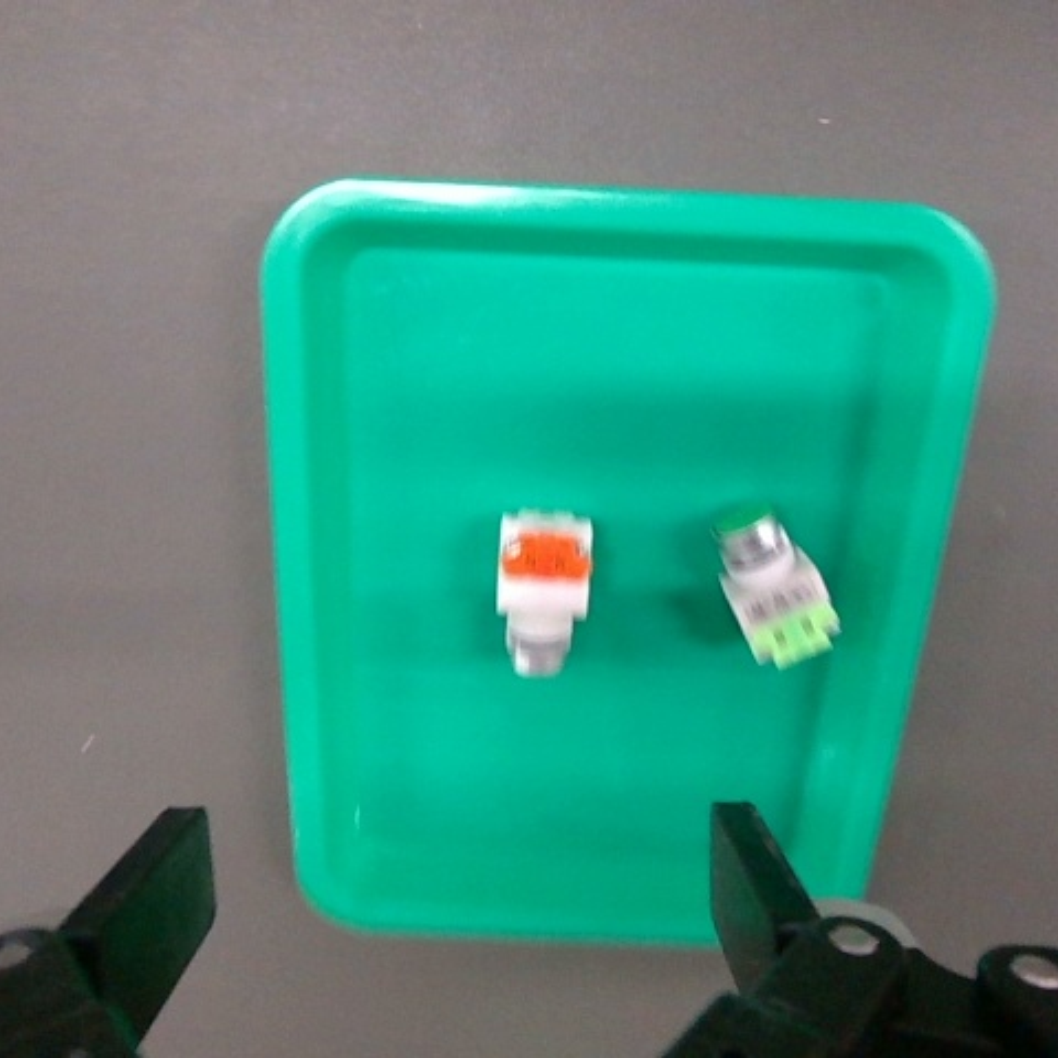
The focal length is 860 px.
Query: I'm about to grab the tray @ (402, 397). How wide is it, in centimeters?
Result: 26
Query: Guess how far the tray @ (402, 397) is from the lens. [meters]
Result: 0.34
